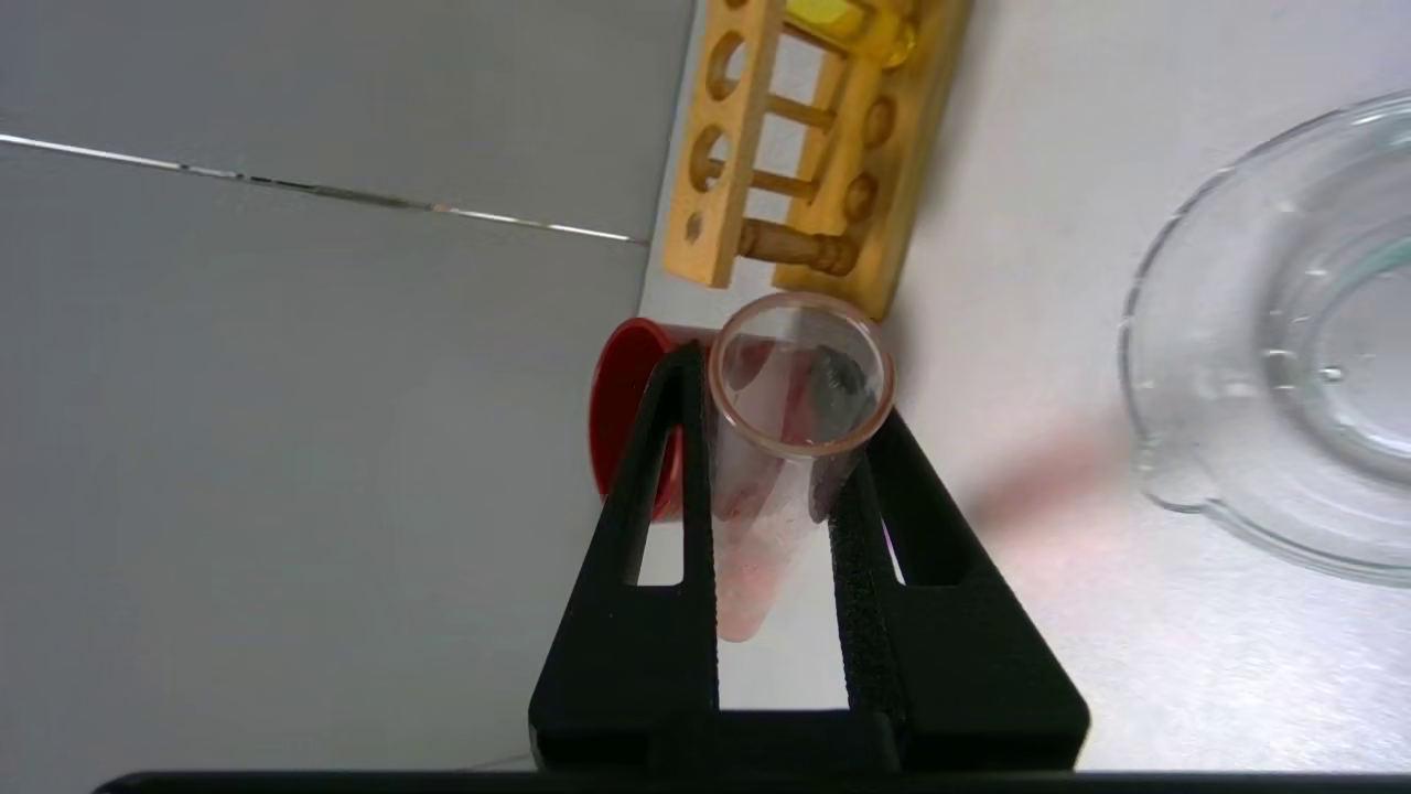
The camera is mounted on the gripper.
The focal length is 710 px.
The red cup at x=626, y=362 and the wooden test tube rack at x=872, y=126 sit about 0.14 m from each other.
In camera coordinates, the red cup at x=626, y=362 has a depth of 0.31 m.
